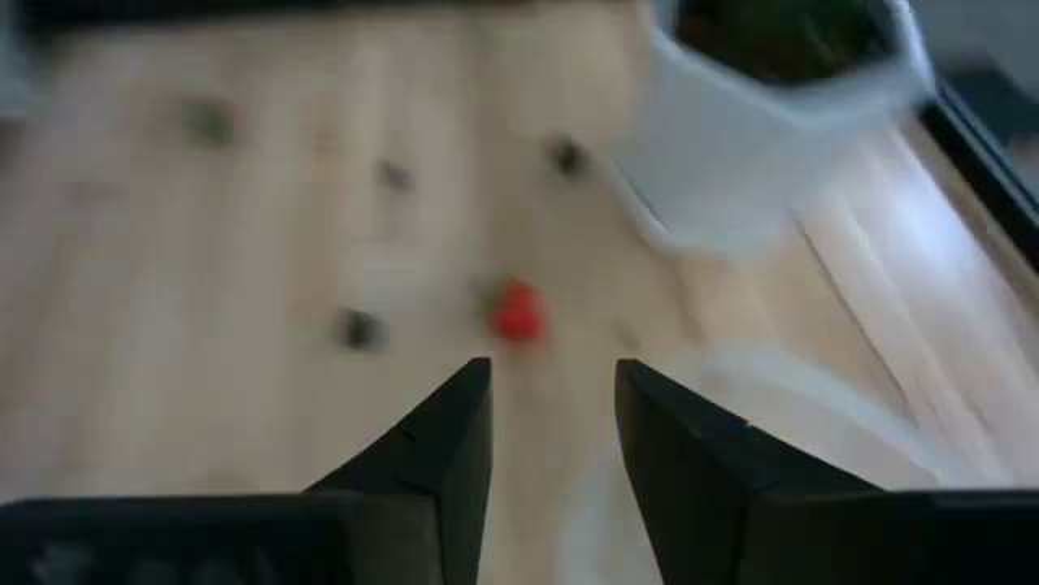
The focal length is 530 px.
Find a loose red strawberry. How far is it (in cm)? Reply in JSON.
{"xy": [518, 309], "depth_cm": 30.1}
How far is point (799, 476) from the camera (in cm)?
6.0
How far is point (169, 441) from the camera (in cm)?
28.7
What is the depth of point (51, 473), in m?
0.28
